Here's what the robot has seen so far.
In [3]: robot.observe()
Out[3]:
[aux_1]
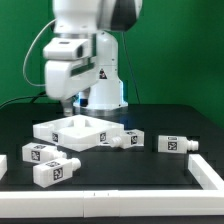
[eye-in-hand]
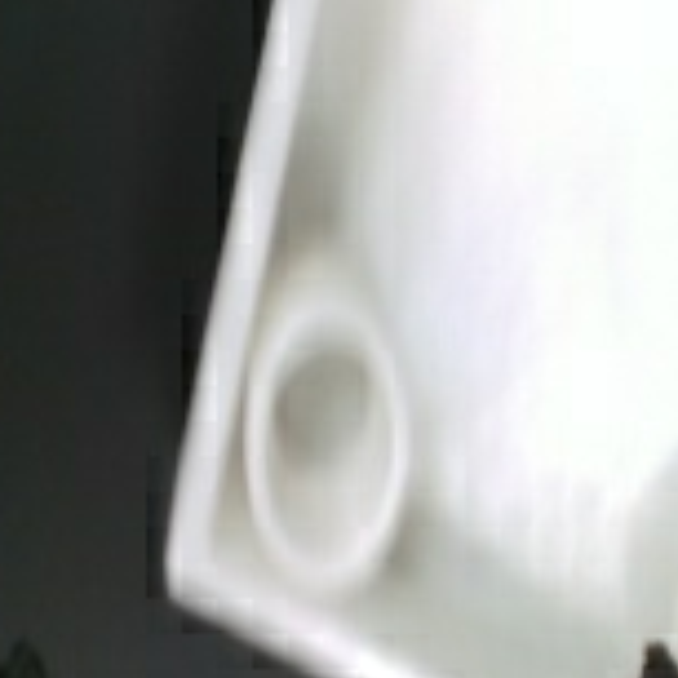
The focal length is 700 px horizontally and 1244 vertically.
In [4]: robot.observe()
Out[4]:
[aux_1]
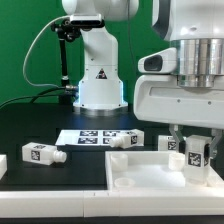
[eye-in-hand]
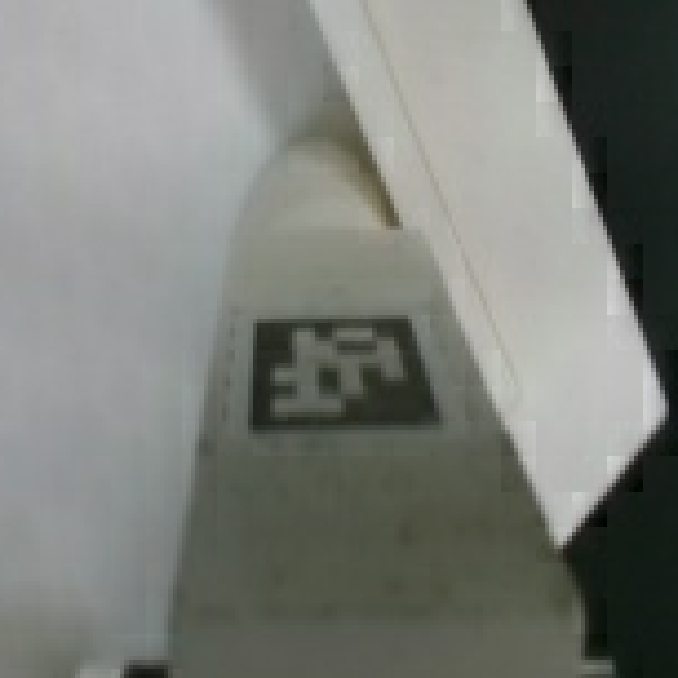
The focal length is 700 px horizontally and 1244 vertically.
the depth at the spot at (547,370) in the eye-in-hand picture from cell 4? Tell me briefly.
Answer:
Somewhere near 13.2cm.
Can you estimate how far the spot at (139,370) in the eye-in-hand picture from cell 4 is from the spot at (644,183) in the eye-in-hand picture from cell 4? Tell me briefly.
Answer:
I get 11.1cm.
